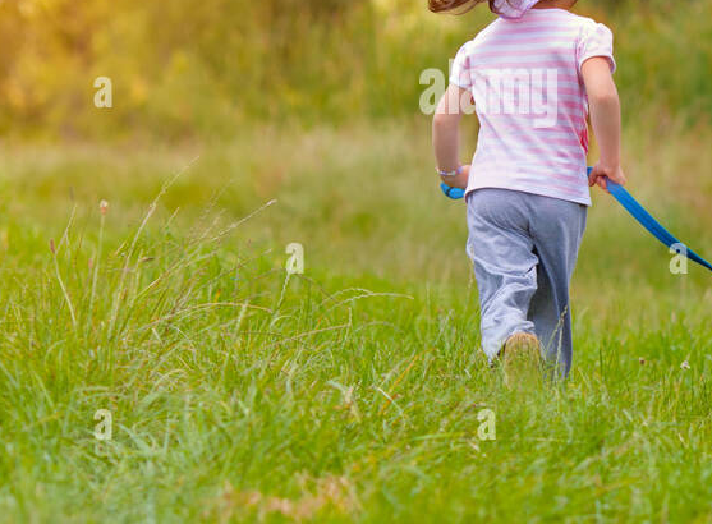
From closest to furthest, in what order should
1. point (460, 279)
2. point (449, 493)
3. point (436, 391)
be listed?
point (449, 493) < point (436, 391) < point (460, 279)

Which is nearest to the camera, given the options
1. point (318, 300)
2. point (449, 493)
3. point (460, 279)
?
point (449, 493)

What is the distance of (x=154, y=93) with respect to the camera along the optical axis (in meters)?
23.3

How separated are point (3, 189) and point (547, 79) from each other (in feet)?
17.9

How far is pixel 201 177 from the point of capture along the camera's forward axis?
1411 cm

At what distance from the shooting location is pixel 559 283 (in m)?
6.02

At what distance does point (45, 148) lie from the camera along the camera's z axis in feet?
55.4

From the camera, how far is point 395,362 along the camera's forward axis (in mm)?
5433

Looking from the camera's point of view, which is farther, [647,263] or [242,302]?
[647,263]

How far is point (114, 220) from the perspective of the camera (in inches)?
446

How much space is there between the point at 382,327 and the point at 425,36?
1069cm

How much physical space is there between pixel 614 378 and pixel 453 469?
210 cm

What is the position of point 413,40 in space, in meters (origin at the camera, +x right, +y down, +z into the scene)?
(0.65, -2.54, 16.84)

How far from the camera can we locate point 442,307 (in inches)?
285

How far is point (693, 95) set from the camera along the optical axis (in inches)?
606

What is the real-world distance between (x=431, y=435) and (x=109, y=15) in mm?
23860

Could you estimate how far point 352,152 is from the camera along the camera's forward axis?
539 inches

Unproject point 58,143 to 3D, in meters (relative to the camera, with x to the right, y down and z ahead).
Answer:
(-3.95, -1.59, 20.07)

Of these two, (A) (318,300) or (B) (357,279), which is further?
(B) (357,279)

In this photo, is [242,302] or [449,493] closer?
[449,493]

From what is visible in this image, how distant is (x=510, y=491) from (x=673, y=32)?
1303cm

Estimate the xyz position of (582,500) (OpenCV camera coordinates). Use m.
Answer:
(0.64, 0.67, 4.17)

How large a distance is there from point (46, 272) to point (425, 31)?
11867 mm
